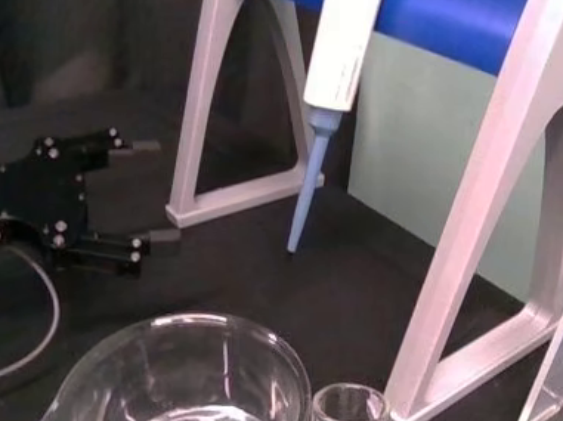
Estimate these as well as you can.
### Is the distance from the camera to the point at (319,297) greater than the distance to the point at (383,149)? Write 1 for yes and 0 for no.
0

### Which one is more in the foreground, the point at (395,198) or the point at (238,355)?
point at (238,355)

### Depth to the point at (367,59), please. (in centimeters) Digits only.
93.4

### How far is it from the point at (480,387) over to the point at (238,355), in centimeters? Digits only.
20.4

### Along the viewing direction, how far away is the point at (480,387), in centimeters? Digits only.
37.6

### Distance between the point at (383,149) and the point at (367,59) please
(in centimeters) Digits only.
14.6

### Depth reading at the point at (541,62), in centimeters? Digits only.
25.3

